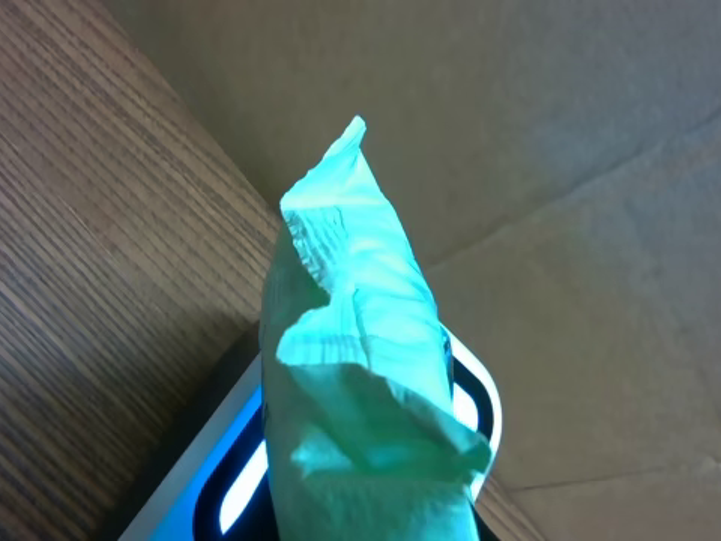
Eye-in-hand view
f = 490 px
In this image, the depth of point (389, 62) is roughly 8 inches.
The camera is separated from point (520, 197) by 8 inches.
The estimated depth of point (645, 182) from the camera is 7 inches.
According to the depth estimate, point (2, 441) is 6 inches from the camera.
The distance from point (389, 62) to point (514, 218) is 3 inches.
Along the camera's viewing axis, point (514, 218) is 8 inches out.
